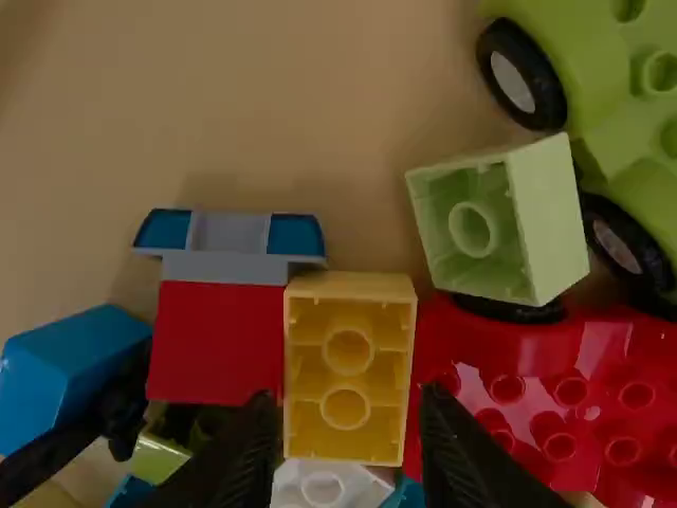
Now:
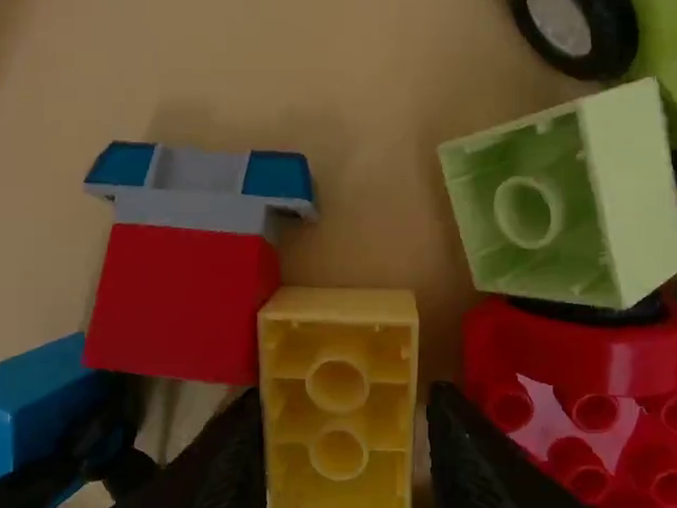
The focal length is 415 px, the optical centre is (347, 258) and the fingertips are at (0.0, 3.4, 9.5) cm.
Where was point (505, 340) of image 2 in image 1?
[450, 329]
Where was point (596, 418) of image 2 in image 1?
[507, 393]
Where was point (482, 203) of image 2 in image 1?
[440, 218]
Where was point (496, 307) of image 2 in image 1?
[444, 304]
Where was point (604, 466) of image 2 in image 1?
[511, 429]
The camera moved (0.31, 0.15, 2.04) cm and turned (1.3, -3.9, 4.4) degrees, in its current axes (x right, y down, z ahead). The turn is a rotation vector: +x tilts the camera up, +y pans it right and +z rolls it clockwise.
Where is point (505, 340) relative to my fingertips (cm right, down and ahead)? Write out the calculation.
In image 1: (450, 329)
Lens distortion: small
Without the rotation = (450, 329) rotated by (-1.3, 3.9, -4.4) degrees = (487, 331)
Shift in x = 487 - 505 = -18 px
Pixels from centre = 487 - 347 = 140 px
Depth = (focal length · move right - pixels from centre · move ahead) / shift = (415 · 0.31 - 140 · 2.04) / (-18) = (128.65 - 285.6) / (-18) = -156.95 / (-18) = 8.7 cm
Right of the camera = (x - centre x) · depth / focal length = (505 - 347) · 8.7 / 415 = 3.3 cm
Down from the camera = (y - centre y) · depth / focal length = (340 - 258) · 8.7 / 415 = 1.7 cm
Offset = (right, down, depth) - fingertips = (3.3, 1.7, 8.7) - (0.0, 3.4, 9.5) = (3.3, -1.7, -0.8) cm
Between the fingers? no
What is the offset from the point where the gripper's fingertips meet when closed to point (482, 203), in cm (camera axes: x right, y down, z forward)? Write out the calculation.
In image 1: (440, 218)
Lens distortion: small
Without the rotation = (440, 218) rotated by (-1.3, 3.9, -4.4) degrees = (467, 219)
Shift in y = 219 - 203 = 16 px
Pixels from centre = 219 - 258 = -39 px
Depth = (focal length · move down - pixels from centre · move ahead) / shift = (415 · 0.15 - (-39) · 2.04) / 16 = (62.25 - (-79.56)) / 16 = 141.81 / 16 = 8.9 cm
Right of the camera = (x - centre x) · depth / focal length = (482 - 347) · 8.9 / 415 = 2.9 cm
Down from the camera = (y - centre y) · depth / focal length = (203 - 258) · 8.9 / 415 = -1.2 cm
Offset = (right, down, depth) - fingertips = (2.9, -1.2, 8.9) - (0.0, 3.4, 9.5) = (2.9, -4.6, -0.6) cm
Between the fingers? no
